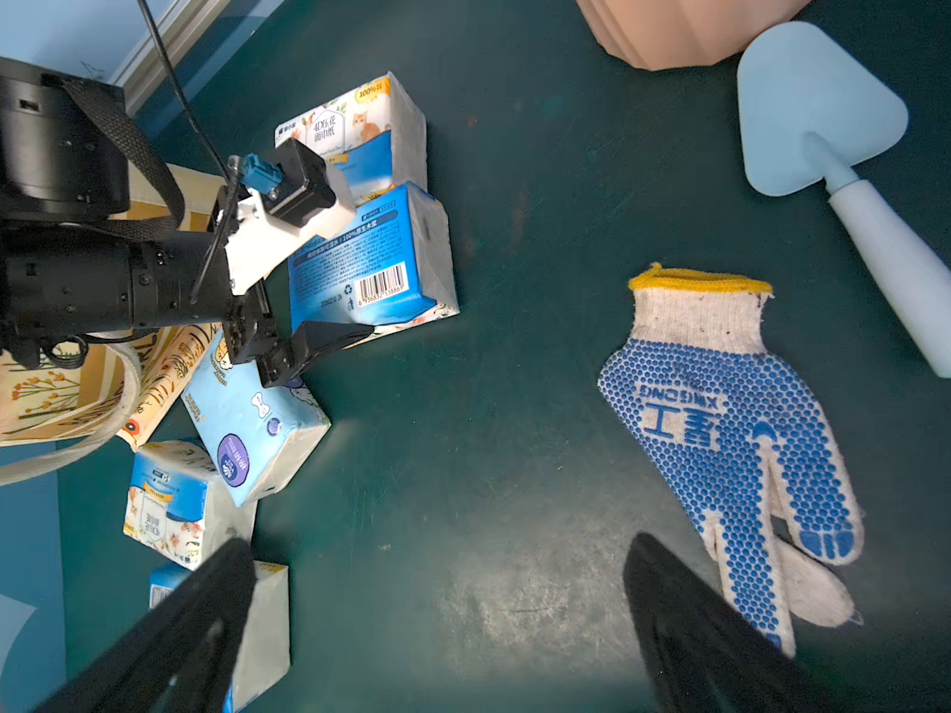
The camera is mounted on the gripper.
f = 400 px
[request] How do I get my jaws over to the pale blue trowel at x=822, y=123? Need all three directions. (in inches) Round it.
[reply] 9 to the right, 4 up and 8 forward
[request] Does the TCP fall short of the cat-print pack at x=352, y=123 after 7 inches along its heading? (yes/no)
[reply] Yes
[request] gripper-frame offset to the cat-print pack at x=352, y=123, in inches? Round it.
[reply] 3 to the left, 4 up and 12 forward
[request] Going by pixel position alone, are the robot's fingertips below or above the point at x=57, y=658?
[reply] Above
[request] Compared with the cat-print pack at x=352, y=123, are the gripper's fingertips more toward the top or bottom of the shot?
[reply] Bottom
